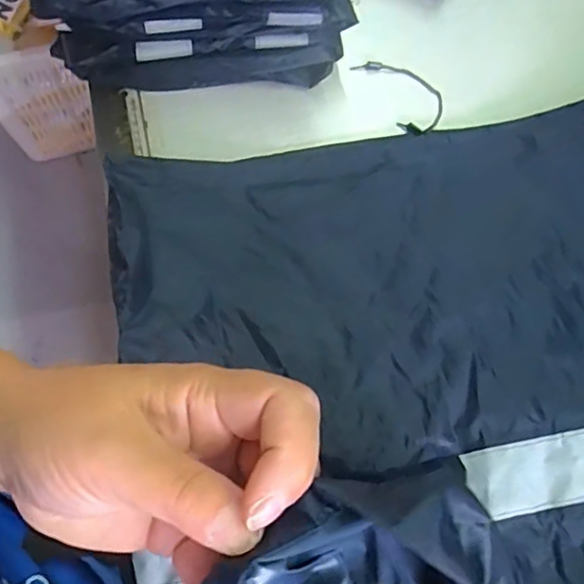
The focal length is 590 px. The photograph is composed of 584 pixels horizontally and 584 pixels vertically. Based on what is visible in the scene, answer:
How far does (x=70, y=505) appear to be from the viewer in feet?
0.619

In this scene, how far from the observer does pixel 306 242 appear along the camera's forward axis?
516mm

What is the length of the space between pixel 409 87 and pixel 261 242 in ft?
0.779

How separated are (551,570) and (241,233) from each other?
35.1cm

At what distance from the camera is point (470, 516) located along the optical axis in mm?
188

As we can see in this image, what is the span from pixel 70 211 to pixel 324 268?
4.625 ft

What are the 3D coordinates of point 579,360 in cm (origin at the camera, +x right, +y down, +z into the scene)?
(23.4, 5.5, 47.9)

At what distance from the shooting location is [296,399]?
18.0 centimetres

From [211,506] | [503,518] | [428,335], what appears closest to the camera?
[211,506]

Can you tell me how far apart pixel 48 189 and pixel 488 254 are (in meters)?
1.486

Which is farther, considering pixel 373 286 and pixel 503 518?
pixel 373 286

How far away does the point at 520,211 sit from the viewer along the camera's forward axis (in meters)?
0.528

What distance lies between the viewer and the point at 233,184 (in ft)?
1.729

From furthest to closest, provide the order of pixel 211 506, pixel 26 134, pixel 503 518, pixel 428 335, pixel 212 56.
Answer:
pixel 26 134 → pixel 212 56 → pixel 428 335 → pixel 503 518 → pixel 211 506

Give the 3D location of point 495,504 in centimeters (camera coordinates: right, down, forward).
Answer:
(15.0, 15.7, 43.4)

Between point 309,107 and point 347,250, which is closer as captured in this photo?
point 347,250

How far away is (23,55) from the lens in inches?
46.43

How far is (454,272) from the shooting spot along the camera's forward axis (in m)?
0.509

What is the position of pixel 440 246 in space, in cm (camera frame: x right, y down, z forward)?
(13.1, -4.0, 51.8)

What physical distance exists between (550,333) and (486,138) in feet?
0.658

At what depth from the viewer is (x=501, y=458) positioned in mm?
445

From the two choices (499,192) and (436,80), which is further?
(436,80)

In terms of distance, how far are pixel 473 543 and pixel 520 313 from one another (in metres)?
0.338
